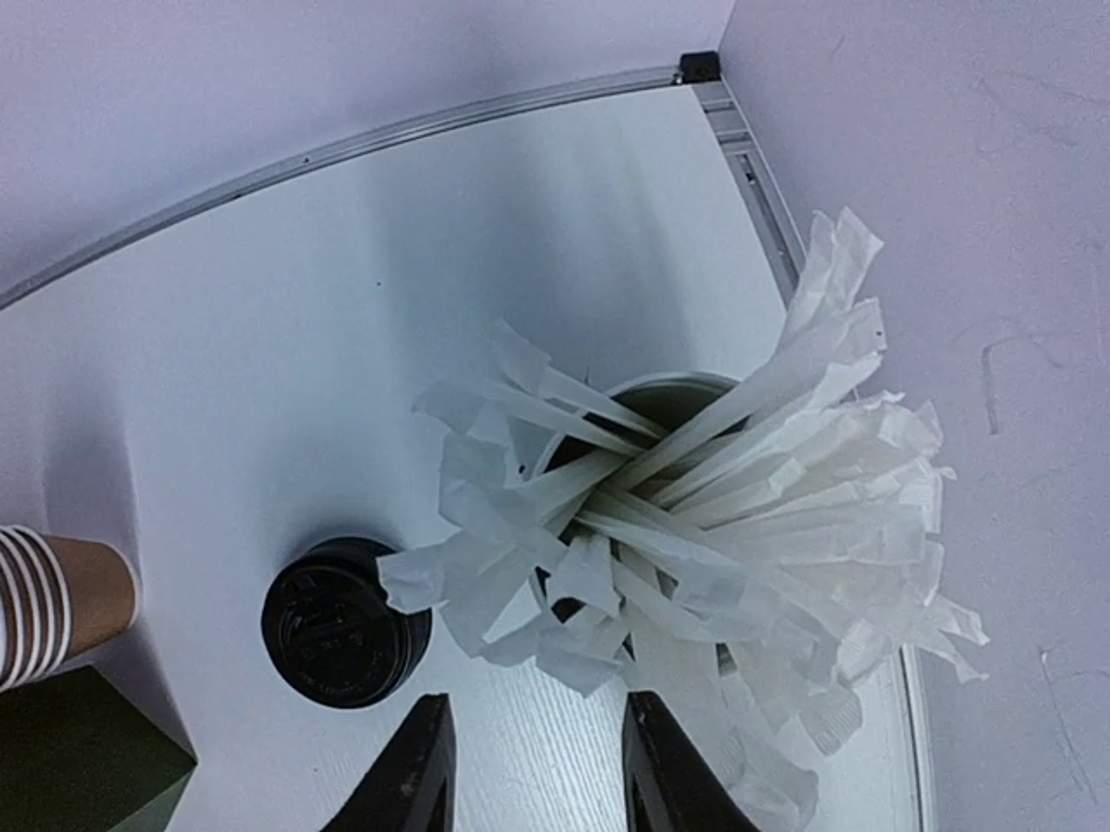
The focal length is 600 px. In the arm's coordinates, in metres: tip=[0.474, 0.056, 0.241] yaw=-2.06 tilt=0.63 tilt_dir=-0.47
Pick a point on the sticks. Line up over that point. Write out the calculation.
Sticks: pixel (729, 520)
Where the gripper would land: (544, 582)
Offset right in the image ~ 0.051 m
Offset up in the image ~ 0.034 m
Image right, in the arm's axes = (cos(yaw), sin(yaw)) = (cos(-2.06), sin(-2.06)) = (-0.470, -0.883)
Image up, in the arm's axes = (-sin(yaw), cos(yaw)) = (0.883, -0.470)
Move = offset right * image right + offset up * image up = 0.051 * (-0.470, -0.883) + 0.034 * (0.883, -0.470) = (0.006, -0.061) m
New position = tip + move = (0.474, 0.056) + (0.006, -0.061) = (0.480, -0.005) m
Length of the move = sqrt(0.006**2 + (-0.061)**2) = 0.061 m
Lined up already (within 0.02 m)? 0.061 >= 0.02, so no
